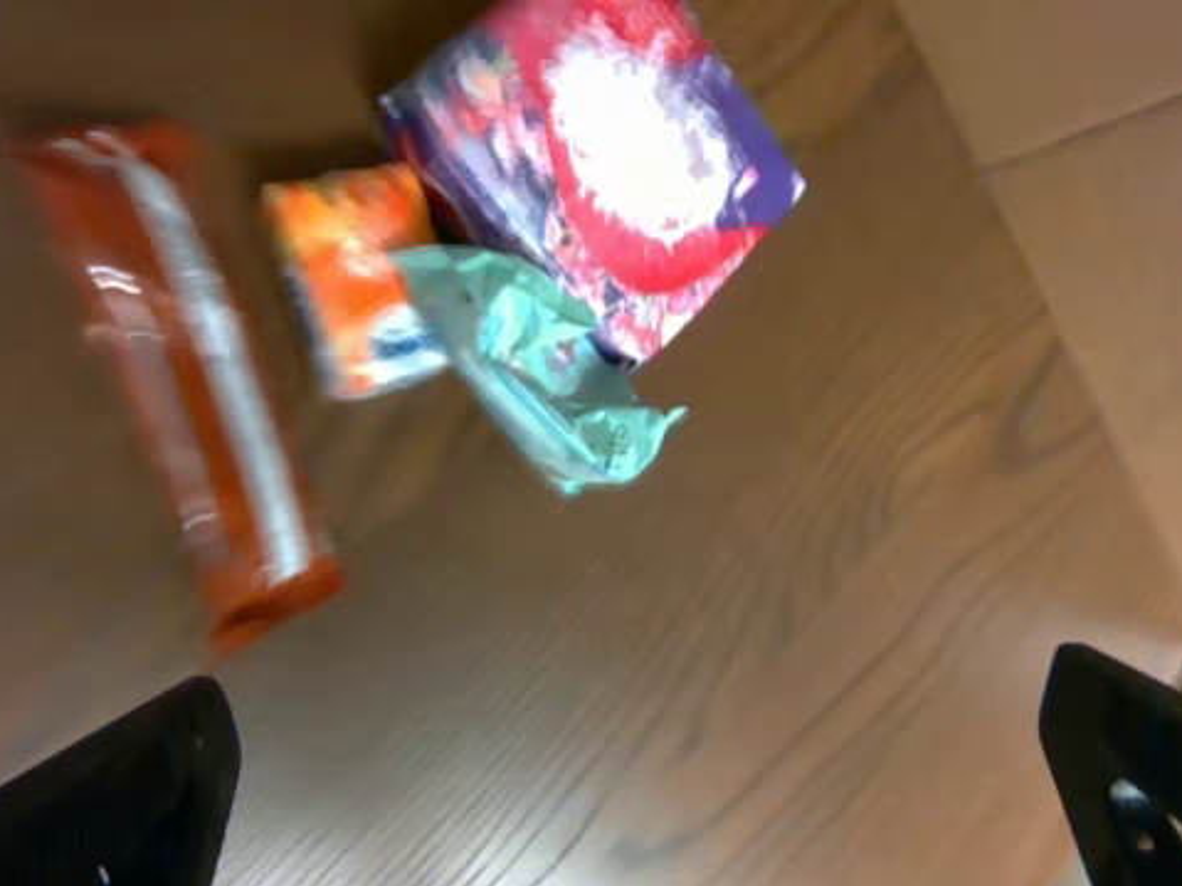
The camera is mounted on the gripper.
Input: Which of the orange-red packet located at (181, 408) or the small orange packet located at (349, 272) has the larger y coordinate if y increases downward in the image?
Output: The orange-red packet.
Input: In pixel coordinates, is x of the green wrapper minus x of the orange-red packet located at (181, 408) positive or negative?
Output: Positive.
Input: From the camera's view, the space between the orange-red packet located at (181, 408) and the green wrapper lies on which side of the green wrapper, right or left?
Output: Left.
Input: Sorting the orange-red packet located at (181, 408) and the small orange packet located at (349, 272) by pixel row counted from the top, smallest first, which ends up first in the list: the orange-red packet located at (181, 408) or the small orange packet located at (349, 272)?
Output: The small orange packet.
